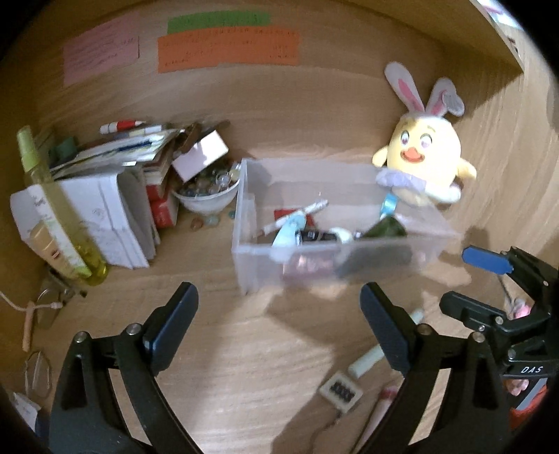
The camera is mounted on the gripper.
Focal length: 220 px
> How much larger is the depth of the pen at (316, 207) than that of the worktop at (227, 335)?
5.1 in.
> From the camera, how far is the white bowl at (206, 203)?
10.6 in.
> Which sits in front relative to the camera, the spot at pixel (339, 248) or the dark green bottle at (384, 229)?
The spot at pixel (339, 248).
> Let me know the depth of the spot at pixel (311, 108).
12.6 in.
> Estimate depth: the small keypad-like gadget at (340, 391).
5.3 in.
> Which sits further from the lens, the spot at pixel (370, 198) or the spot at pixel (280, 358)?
The spot at pixel (370, 198).
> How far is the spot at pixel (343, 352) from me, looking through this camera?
7.0 in.
